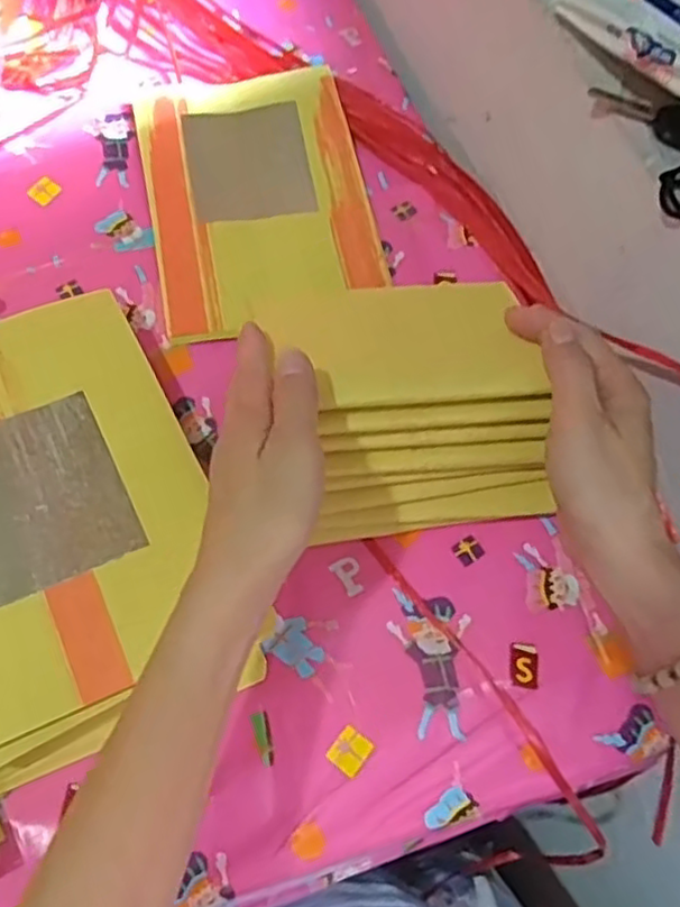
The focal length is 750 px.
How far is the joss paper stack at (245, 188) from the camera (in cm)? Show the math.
Edges: (194, 89), (233, 338)
Real span ≈ 18.5 cm
Span in the image = sqrt((233 - 194)^2 + (338 - 89)^2) = 252 px
Distance = focal length * real span / span in the image = 750 * 18.5 / 252 = 55.1 cm
